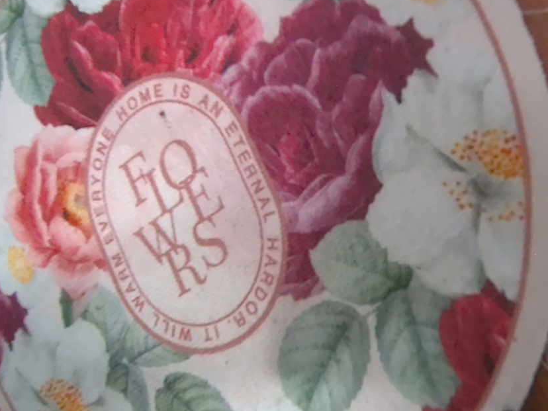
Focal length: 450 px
* **distance from the surface at (106, 213) to the surface at (294, 236):** 58 millimetres
* **Euclidean the surface at (126, 344)–the surface at (279, 71):** 83 millimetres
* **depth to the surface at (140, 45):** 129 millimetres
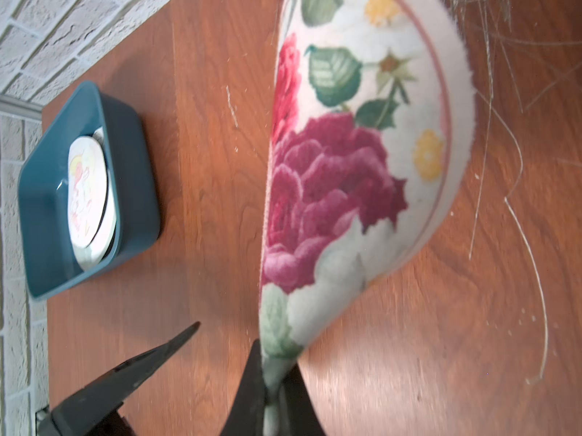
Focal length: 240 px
* **distance from the surface at (118, 158) to the surface at (171, 265):** 153 millimetres
* **Euclidean the surface at (375, 407)–the surface at (485, 182):** 192 millimetres
* **depth to the surface at (375, 407):** 220 millimetres
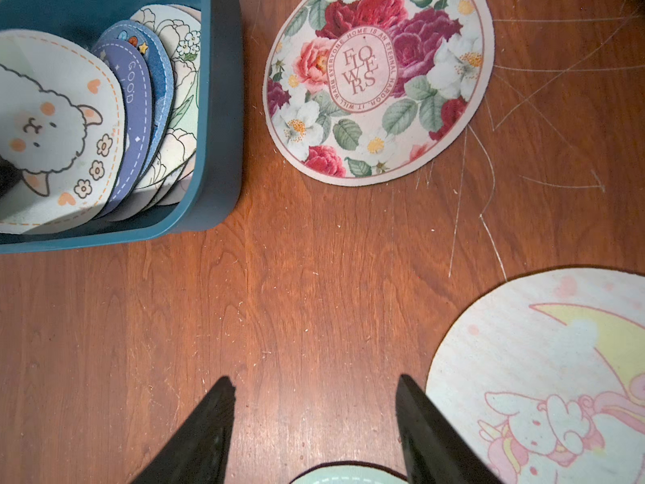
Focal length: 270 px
* **distance from the surface at (299, 366) to the surface at (78, 341):** 266 millimetres
* **Euclidean the surface at (288, 229)–the surface at (579, 42):** 226 millimetres
* **depth to the surface at (579, 42):** 172 millimetres
